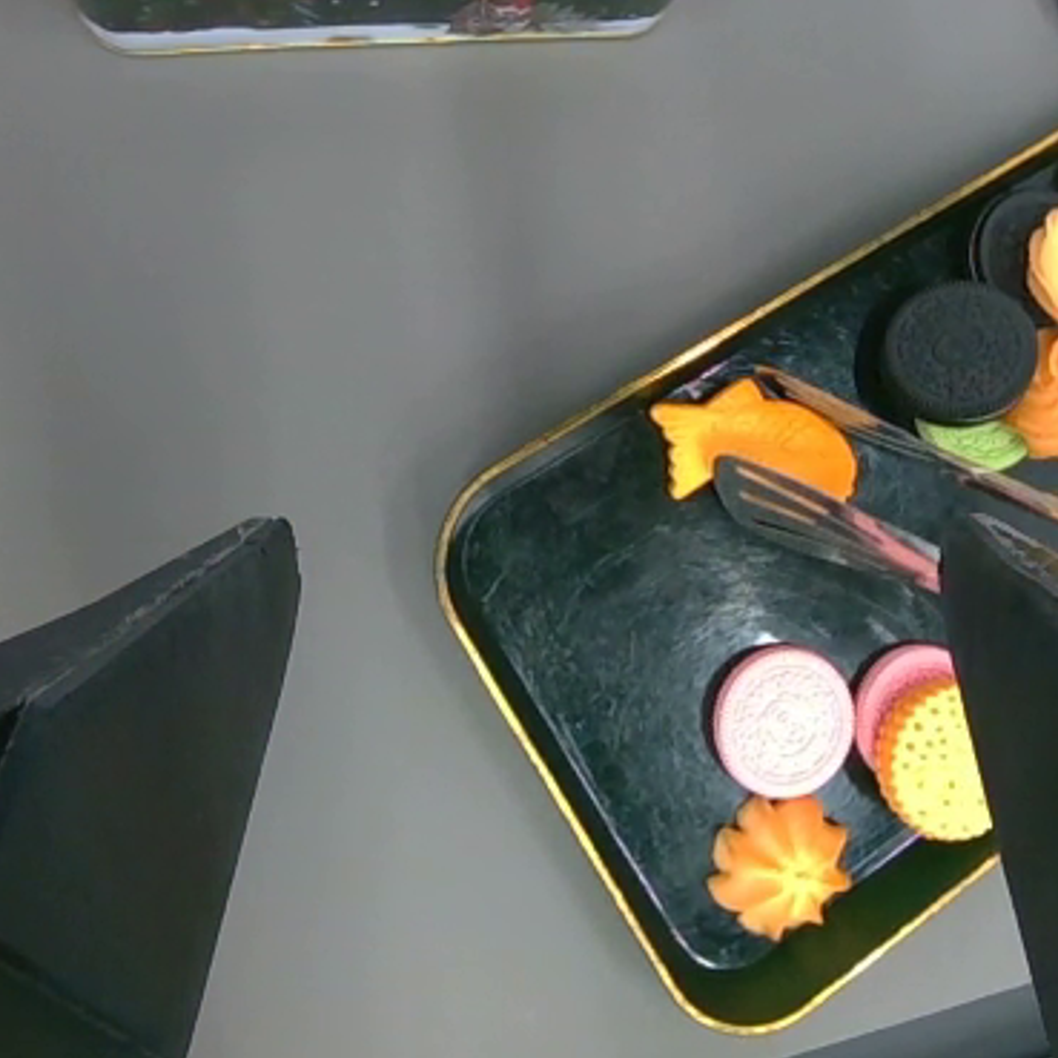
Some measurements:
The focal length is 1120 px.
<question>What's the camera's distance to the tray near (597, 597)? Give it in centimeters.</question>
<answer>Looks like 32.9 centimeters.</answer>
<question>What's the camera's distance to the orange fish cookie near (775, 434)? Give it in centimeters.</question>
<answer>Looks like 33.1 centimeters.</answer>
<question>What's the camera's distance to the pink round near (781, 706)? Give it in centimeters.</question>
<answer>Looks like 33.4 centimeters.</answer>
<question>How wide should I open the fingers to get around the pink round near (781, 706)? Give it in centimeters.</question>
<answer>Something like 4.4 centimeters.</answer>
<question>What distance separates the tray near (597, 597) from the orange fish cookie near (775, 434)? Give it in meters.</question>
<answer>Looks like 0.071 meters.</answer>
